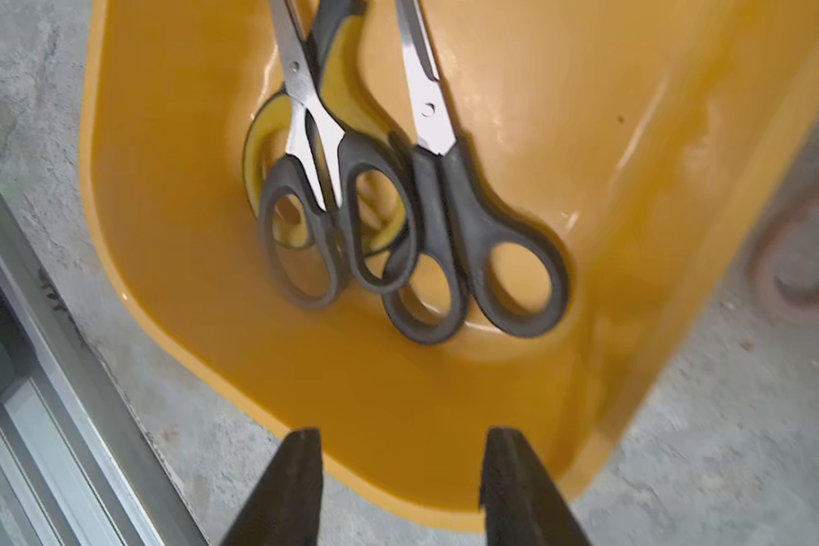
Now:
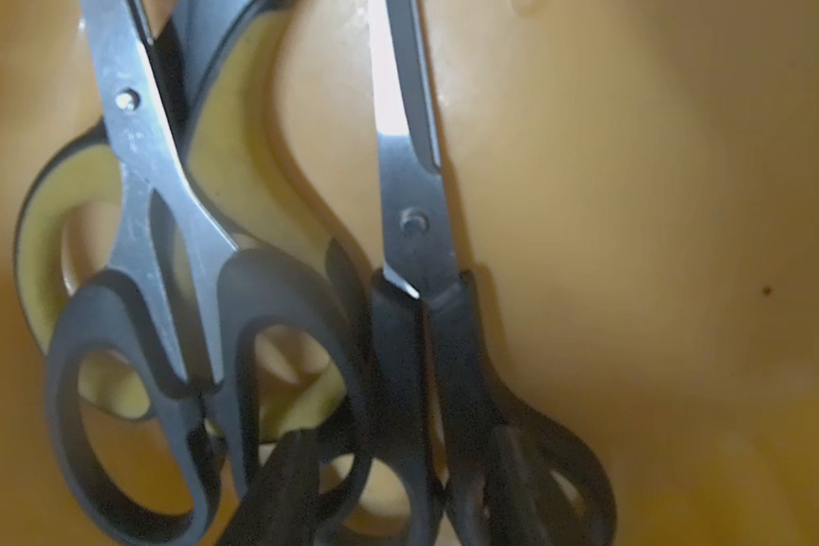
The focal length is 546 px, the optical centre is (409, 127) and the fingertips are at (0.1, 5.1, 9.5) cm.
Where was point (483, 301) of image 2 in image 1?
[470, 151]
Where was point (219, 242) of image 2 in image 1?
[336, 130]
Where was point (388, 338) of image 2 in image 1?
[429, 178]
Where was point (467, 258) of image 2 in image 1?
[459, 127]
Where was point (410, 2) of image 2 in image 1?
out of view
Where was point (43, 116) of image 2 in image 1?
[255, 93]
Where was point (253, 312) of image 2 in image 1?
[354, 162]
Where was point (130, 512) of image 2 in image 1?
[300, 300]
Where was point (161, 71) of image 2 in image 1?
[307, 53]
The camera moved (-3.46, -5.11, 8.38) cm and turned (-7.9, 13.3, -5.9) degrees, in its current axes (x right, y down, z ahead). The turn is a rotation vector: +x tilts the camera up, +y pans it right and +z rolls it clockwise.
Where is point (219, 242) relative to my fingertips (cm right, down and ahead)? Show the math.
Match in image 1: (336, 130)
Lens distortion: small
With the camera's turn undone = (336, 130) rotated by (7.9, -13.3, 5.9) degrees = (203, 37)
Shift in y = 37 - 242 = -205 px
Pixels from centre = 37 - 127 = -90 px
Depth = (focal length * move down - pixels from centre * move ahead) / shift = (546 * (-5.11) - (-90) * 8.38) / (-205) = (-2790.06 - (-754.2)) / (-205) = -2035.86 / (-205) = 9.9 cm
Right of the camera ~ -3.5 cm
Down from the camera ~ 1.9 cm
From the fingertips = (right, down, depth) - fingertips = (-3.5, 1.9, 9.9) - (0.1, 5.1, 9.5) = (-3.6, -3.2, 0.4) cm
Is that point where the fingertips would close? no
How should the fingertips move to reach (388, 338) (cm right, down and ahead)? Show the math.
Match in image 1: (429, 178)
Lens distortion: small
With the camera's turn undone = (429, 178) rotated by (7.9, -13.3, 5.9) degrees = (299, 98)
Shift in y = 98 - 338 = -240 px
Pixels from centre = 98 - 127 = -29 px
Depth = (focal length * move down - pixels from centre * move ahead) / shift = (546 * (-5.11) - (-29) * 8.38) / (-240) = (-2790.06 - (-243.02)) / (-240) = -2547.04 / (-240) = 10.6 cm
Right of the camera ~ -0.4 cm
Down from the camera ~ 3.8 cm
From the fingertips = (right, down, depth) - fingertips = (-0.4, 3.8, 10.6) - (0.1, 5.1, 9.5) = (-0.5, -1.3, 1.1) cm
Is that point where the fingertips would close? no
